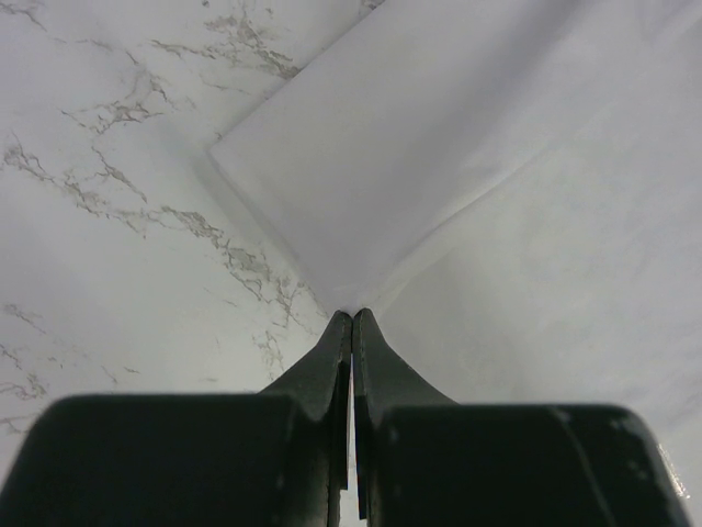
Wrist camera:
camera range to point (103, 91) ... 0.22 m.
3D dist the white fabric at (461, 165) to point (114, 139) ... 0.18 m.
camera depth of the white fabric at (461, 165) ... 0.23 m.
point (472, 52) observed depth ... 0.22 m.
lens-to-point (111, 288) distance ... 0.24 m.
